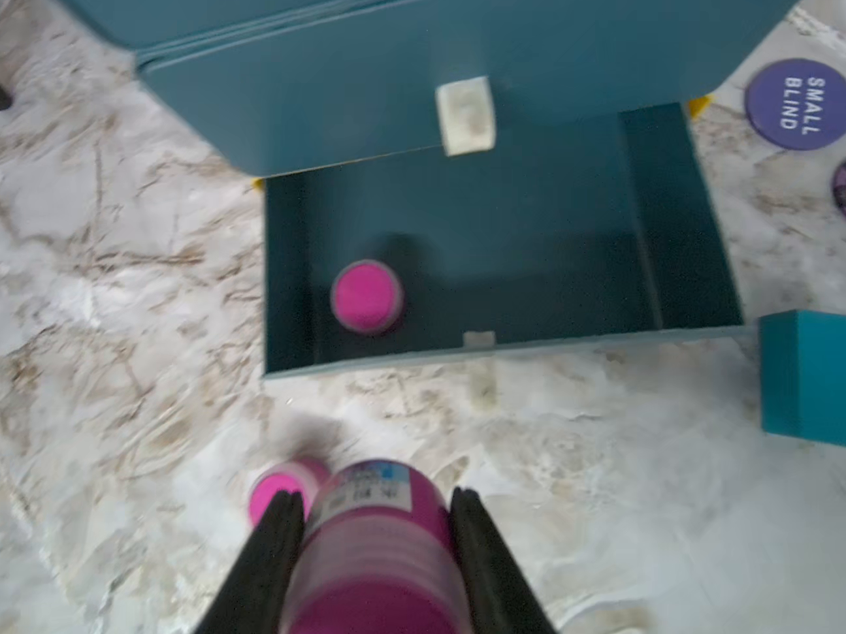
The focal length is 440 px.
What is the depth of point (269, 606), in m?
0.07
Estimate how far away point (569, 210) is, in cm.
23.8
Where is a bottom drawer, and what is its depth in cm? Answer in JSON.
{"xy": [553, 239], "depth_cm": 23.7}
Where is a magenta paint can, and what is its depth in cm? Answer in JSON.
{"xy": [349, 618], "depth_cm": 6.6}
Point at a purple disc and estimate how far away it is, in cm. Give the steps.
Location: (797, 100)
Edges: (766, 138), (835, 69)
Size in the image = √((835 - 766)² + (138 - 69)²) = 98 px
Real size ≈ 4.9 cm
Depth = focal length × real size / size in the image = 440 × 4.9 / 98 = 22.0 cm
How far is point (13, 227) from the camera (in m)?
0.31
